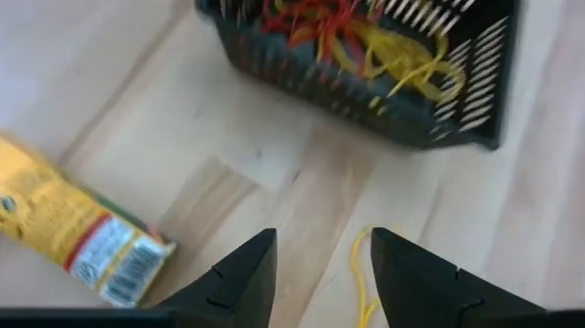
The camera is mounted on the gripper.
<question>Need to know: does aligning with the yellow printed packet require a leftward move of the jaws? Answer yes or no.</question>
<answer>yes</answer>
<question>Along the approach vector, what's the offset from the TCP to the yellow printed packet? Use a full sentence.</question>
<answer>The yellow printed packet lies ahead of the gripper tips, along the gripper axis, by 20 millimetres.</answer>
